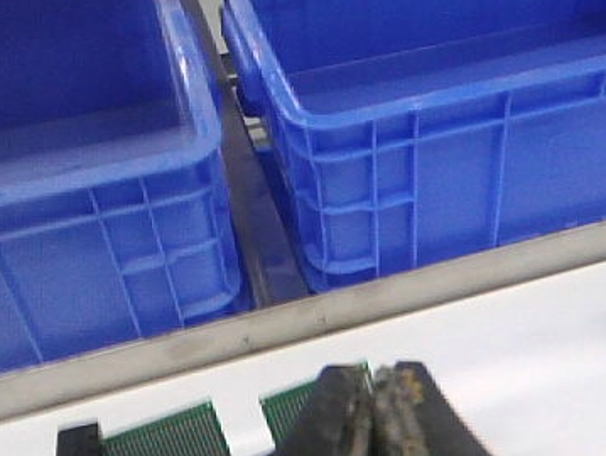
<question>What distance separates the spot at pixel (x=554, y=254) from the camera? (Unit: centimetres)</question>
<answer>62.7 cm.</answer>
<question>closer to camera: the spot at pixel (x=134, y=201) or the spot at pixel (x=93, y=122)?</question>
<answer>The spot at pixel (x=134, y=201).</answer>
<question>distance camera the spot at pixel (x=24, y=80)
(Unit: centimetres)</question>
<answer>75.9 cm.</answer>
